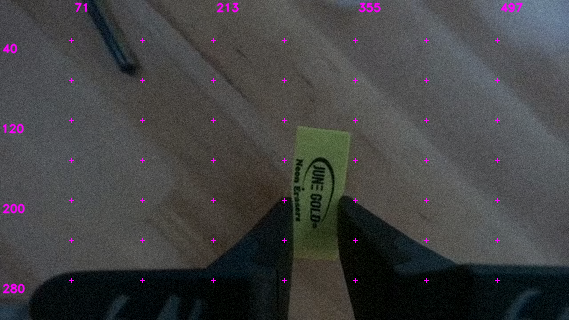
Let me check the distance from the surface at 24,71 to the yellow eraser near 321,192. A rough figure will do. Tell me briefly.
roughly 14 centimeters
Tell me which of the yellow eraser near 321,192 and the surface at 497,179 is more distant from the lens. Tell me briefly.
The more distant is the surface at 497,179.
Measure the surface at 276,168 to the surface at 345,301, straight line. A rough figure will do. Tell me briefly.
~7 centimeters
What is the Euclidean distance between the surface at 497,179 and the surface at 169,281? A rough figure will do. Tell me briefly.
About 15 centimeters, straight-line.
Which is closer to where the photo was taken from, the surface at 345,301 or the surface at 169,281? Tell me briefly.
It's the surface at 169,281.
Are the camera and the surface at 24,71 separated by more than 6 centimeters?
yes
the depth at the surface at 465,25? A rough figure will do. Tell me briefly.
Depth: 13 centimeters.
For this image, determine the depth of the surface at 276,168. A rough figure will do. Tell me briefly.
Roughly 13 centimeters from the viewpoint.
